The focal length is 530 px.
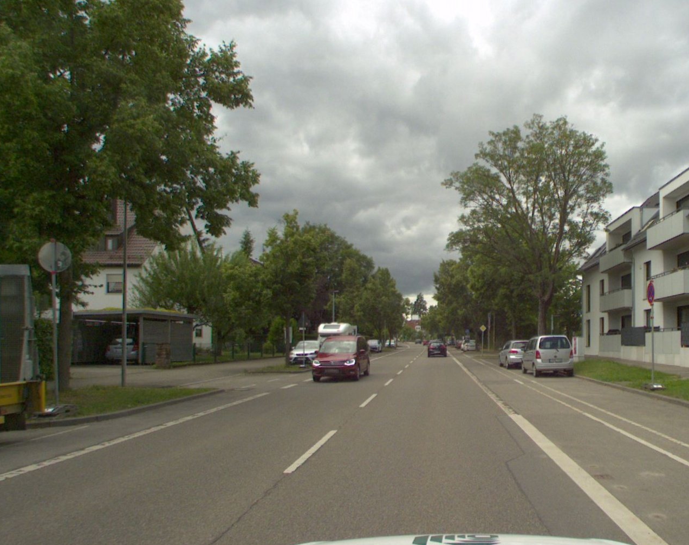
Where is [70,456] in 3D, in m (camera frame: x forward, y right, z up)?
(7.97, -3.71, -2.56)

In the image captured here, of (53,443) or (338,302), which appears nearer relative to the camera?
(53,443)

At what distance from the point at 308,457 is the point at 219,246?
30.7m

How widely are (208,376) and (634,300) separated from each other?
24538 mm

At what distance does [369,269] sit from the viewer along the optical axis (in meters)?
64.2

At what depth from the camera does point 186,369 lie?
27.1m

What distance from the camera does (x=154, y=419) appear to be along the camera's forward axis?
11429mm

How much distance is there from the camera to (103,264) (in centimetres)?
1736

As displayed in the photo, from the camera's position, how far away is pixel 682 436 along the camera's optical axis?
22.6ft

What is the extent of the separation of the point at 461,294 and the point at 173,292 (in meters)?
33.8

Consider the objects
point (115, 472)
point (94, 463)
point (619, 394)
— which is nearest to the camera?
point (115, 472)

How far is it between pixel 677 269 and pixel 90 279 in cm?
2461

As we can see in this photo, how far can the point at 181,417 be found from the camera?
37.8 ft

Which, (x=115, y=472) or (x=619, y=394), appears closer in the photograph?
(x=115, y=472)

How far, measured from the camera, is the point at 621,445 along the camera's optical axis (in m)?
6.53

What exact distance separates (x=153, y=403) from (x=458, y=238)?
2183cm

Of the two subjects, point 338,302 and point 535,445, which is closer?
point 535,445

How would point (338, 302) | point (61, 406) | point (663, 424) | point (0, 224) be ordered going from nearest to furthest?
point (663, 424) → point (61, 406) → point (0, 224) → point (338, 302)

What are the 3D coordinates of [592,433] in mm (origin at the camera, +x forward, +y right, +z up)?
(7533, 3921, -2479)

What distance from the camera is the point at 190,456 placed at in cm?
742

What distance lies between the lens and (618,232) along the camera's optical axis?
116 ft

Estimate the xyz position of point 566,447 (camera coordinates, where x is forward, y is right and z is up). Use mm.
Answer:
(6648, 3068, -2368)

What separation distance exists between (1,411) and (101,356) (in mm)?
22912
